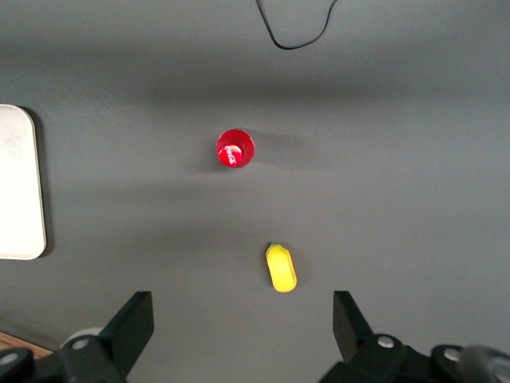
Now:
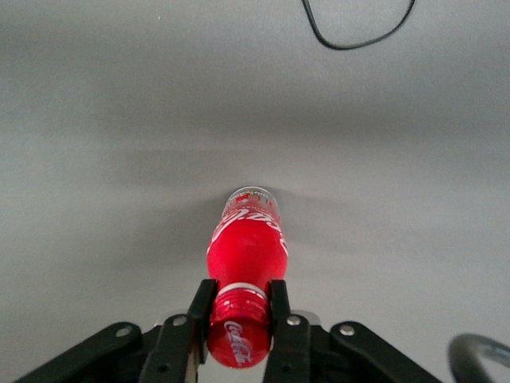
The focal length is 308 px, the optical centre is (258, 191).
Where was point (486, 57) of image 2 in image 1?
[373, 50]
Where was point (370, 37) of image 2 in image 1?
[304, 41]
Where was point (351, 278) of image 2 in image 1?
[305, 189]
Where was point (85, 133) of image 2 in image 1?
[142, 103]
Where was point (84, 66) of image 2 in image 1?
[142, 64]
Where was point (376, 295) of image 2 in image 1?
[321, 200]
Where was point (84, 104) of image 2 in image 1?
[142, 87]
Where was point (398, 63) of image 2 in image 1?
[322, 56]
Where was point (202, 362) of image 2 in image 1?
on the gripper
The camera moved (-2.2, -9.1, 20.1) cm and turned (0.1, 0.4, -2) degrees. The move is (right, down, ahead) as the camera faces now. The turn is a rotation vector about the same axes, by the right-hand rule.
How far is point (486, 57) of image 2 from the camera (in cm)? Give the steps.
In image 1: (373, 50)
Lens distortion: small
Corrected for the turn = (373, 50) rotated by (-0.1, -0.4, 2) degrees = (375, 55)
Disparity in x = 375 - 486 = -111 px
Pixels from centre = 375 - 258 = 117 px
Depth = (focal length * move right - pixels from centre * move ahead) / disparity = (308 * (-2.2) - 117 * 20.1) / (-111) = (-677.6 - 2351.7) / (-111) = -3029.3 / (-111) = 27.3 cm
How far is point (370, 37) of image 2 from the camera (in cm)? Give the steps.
In image 1: (304, 41)
Lens distortion: small
Corrected for the turn = (304, 41) rotated by (-0.1, -0.4, 2) degrees = (307, 43)
Disparity in x = 307 - 370 = -63 px
Pixels from centre = 307 - 258 = 49 px
Depth = (focal length * move right - pixels from centre * move ahead) / disparity = (308 * (-2.2) - 49 * 20.1) / (-63) = (-677.6 - 984.9) / (-63) = -1662.5 / (-63) = 26.4 cm
